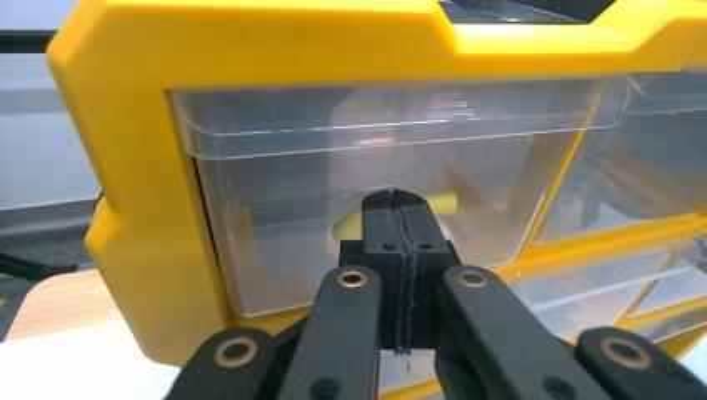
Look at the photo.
Prompt: Guess how far the spot at (110,107) is from the lens. I need it in meters. Leave out the unit.
Response: 0.064

Prompt: What is the distance between the camera and the spot at (617,177) in meters? Leave out the unit.
Response: 0.151

Prompt: Is the spot at (427,70) less than 0.04 m away from where the picture was taken? True or false?
Response: False.

Prompt: How far away from the viewer does the spot at (70,367) sit in meters? Leave out the unit.
Response: 0.315

Prompt: Estimate how far from the lens the spot at (562,82) is. I need it in meters. Leave out the unit.
Response: 0.098

Prompt: How far apart are the spot at (617,177) and the spot at (626,174) in real space, point to point in meters? Leave out the unit.
Response: 0.005

Prompt: What depth would a depth sensor at the camera report for the spot at (144,347) in meters? Leave out the unit.
Response: 0.103

Prompt: Please tell me the depth of the spot at (626,174) as seen from the camera. I need it in meters. Leave out the unit.
Response: 0.152

